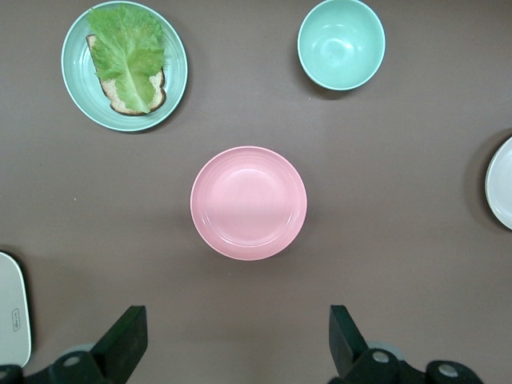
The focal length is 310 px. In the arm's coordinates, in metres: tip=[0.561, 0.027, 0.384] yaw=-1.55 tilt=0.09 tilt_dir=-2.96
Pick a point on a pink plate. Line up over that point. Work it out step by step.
Pink plate: at (249, 202)
Where the gripper would land: (249, 192)
Offset right in the image ≈ -0.001 m
Offset up in the image ≈ -0.018 m
Image right, in the arm's axes = (cos(yaw), sin(yaw)) = (cos(-1.55), sin(-1.55)) = (0.021, -1.000)
Image up, in the arm's axes = (-sin(yaw), cos(yaw)) = (1.000, 0.021)
Move = offset right · image right + offset up · image up = -0.001 · (0.021, -1.000) + (-0.018) · (1.000, 0.021) = (-0.018, 0.001) m
Target = tip + move = (0.561, 0.027) + (-0.018, 0.001) = (0.543, 0.028) m
Distance to move = √((-0.018)² + 0.001²) = 0.018 m
Already lined up (within 0.02 m)? 0.018 < 0.02, so yes
